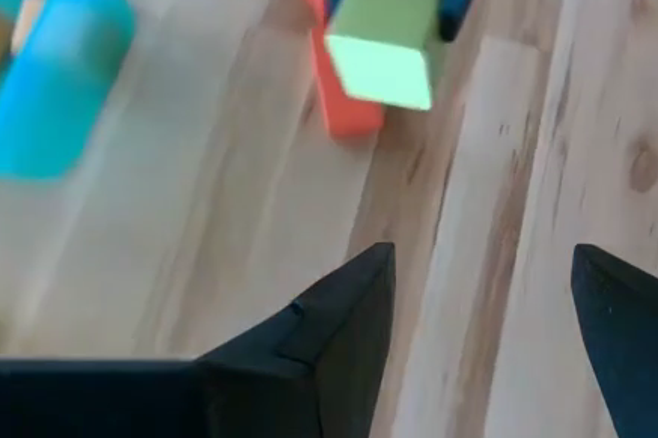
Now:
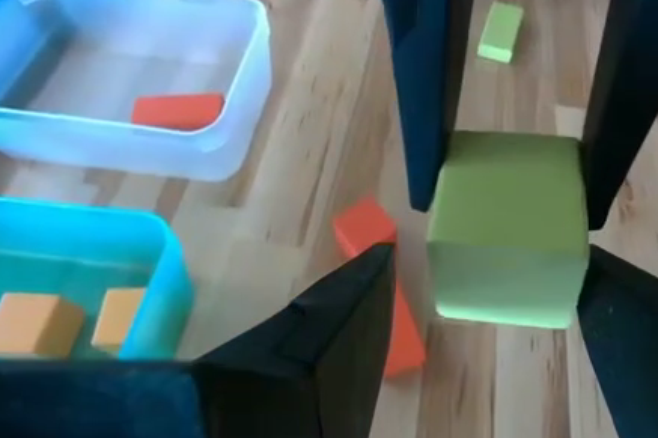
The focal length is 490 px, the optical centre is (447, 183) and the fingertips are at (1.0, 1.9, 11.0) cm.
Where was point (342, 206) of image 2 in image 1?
out of view
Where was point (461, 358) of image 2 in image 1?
[421, 134]
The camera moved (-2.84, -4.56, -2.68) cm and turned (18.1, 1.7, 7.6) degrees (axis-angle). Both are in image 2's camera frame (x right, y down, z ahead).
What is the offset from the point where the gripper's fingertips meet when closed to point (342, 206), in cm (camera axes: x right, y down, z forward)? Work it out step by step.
Match in image 1: out of view, so can't triangulate
Depth ~ 34.3 cm
Right of the camera = (x - centre x) * depth / focal length = (342 - 447) * 34.3 / 490 = -7.3 cm
Down from the camera = (y - centre y) * depth / focal length = (206 - 183) * 34.3 / 490 = 1.6 cm
From the fingertips = (right, down, depth) - fingertips = (-7.3, 1.6, 34.3) - (1.0, 1.9, 11.0) = (-8.3, -0.3, 23.3) cm
Between the fingers? no
